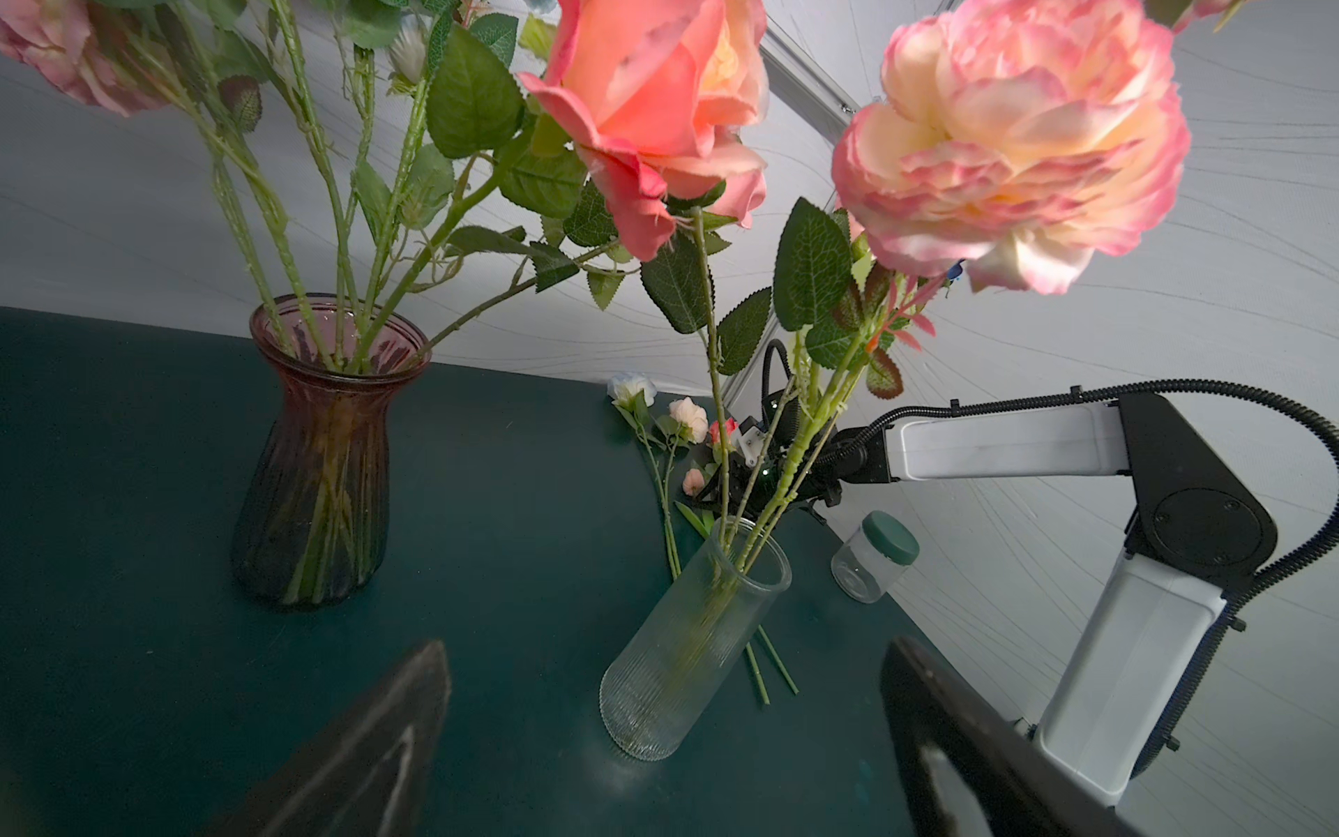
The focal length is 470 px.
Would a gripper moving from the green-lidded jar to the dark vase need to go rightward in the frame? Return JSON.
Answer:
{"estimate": "no"}
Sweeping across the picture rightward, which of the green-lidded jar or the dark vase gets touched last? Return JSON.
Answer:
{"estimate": "the green-lidded jar"}
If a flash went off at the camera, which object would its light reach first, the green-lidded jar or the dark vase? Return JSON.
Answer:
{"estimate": "the dark vase"}
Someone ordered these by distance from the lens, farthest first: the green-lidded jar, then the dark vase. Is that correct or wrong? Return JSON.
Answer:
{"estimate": "correct"}
